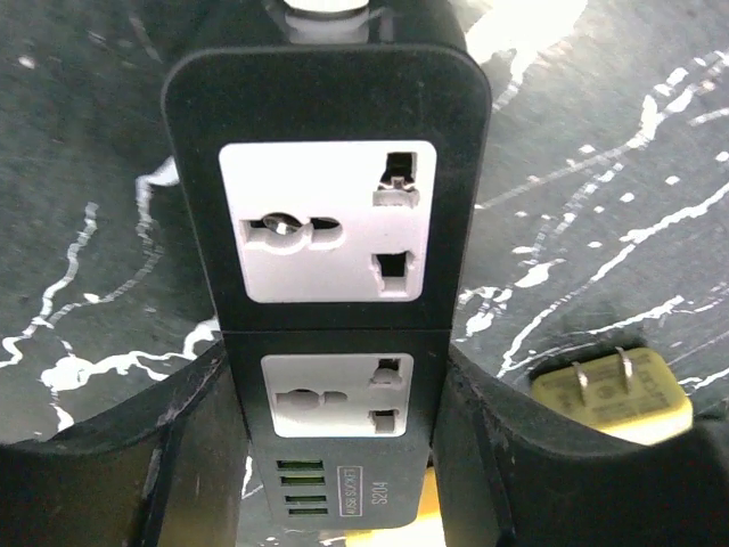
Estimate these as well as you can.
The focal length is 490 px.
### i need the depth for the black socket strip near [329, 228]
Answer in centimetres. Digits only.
8.8

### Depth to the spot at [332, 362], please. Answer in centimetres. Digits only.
10.7

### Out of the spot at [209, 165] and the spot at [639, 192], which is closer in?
spot at [209, 165]

